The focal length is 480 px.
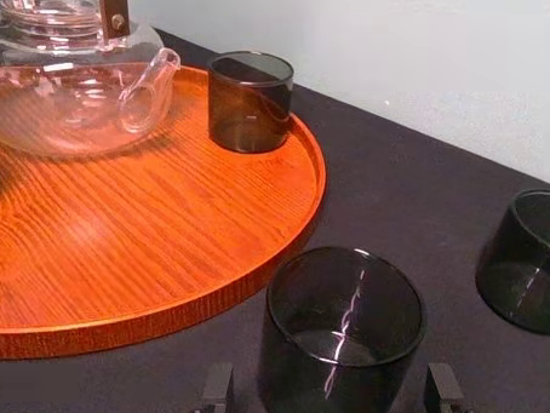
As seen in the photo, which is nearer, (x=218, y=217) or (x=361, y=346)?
(x=361, y=346)

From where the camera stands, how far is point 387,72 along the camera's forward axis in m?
0.483

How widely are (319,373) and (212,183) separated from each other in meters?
0.206

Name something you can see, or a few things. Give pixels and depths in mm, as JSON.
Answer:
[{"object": "round orange-brown wooden tray", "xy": [167, 264], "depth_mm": 280}]

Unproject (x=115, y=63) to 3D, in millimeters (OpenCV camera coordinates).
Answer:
(-105, -95, 332)

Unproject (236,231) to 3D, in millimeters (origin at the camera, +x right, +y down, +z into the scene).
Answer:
(-24, 17, 310)

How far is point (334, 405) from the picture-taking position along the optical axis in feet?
0.594

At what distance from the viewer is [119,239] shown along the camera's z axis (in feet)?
0.967

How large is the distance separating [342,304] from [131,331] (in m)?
0.103

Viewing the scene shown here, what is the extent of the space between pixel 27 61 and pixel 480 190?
0.345m

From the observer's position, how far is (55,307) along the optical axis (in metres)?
0.246

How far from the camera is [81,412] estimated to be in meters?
0.204

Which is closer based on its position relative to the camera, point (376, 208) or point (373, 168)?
point (376, 208)

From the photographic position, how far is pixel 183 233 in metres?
0.305

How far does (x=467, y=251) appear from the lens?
320mm

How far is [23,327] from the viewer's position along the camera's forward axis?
21.6cm

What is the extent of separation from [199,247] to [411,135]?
0.265m

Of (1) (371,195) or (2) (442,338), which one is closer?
(2) (442,338)
